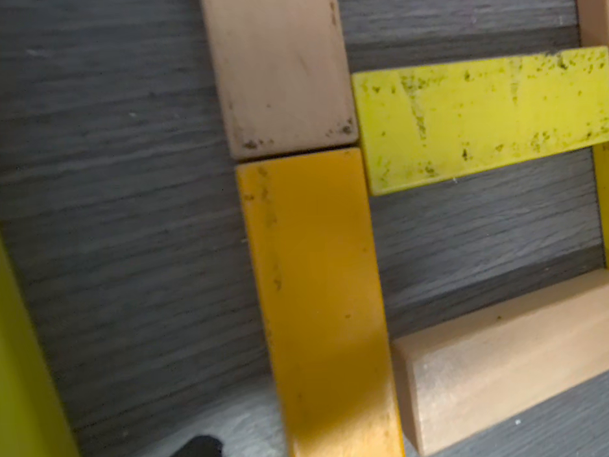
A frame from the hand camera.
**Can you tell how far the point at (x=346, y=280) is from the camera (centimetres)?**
11.1 cm.

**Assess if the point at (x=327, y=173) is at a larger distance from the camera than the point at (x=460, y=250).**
No.

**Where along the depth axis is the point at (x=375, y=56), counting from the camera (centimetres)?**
12.1 cm.

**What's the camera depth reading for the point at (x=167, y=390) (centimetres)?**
12.1 cm.

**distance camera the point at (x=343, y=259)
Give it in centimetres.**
11.1 cm.

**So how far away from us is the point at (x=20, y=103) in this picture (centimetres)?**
11.0 cm.

